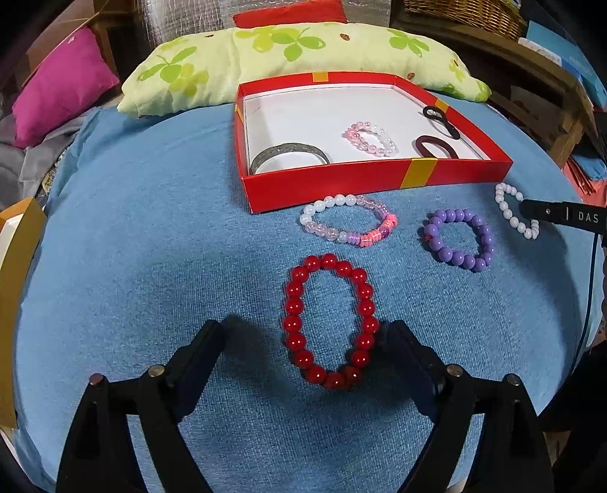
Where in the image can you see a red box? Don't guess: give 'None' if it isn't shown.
(379,182)
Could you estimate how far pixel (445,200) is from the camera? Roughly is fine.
Approximately 6 inches.
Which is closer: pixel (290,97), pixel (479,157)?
Should be pixel (479,157).
